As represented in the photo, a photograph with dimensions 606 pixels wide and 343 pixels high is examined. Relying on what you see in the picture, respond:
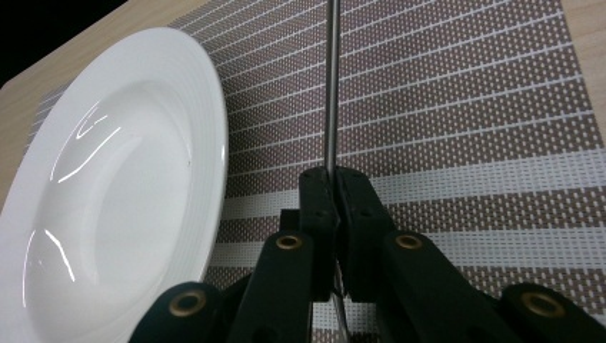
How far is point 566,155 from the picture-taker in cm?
9.5

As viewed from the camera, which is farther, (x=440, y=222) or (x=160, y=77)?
(x=160, y=77)

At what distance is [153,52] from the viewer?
17.7 centimetres

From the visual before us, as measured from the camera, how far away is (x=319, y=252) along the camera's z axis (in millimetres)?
76

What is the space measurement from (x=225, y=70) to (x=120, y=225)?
0.378ft

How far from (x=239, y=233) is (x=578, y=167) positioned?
13.2 centimetres

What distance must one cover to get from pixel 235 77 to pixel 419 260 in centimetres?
15.8

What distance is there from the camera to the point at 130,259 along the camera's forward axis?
17.5 centimetres

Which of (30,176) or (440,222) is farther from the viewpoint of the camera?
(30,176)

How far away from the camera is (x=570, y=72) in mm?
100

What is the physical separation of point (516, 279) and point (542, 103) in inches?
2.27

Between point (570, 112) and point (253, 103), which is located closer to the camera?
point (570, 112)

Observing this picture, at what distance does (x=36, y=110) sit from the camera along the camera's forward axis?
0.346m

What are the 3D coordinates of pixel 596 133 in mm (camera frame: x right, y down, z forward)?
(89, -12, 93)

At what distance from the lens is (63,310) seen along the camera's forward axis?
17.9cm

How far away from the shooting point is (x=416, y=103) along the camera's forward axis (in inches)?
4.88

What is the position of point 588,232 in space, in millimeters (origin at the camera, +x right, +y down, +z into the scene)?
(82, 17, 88)
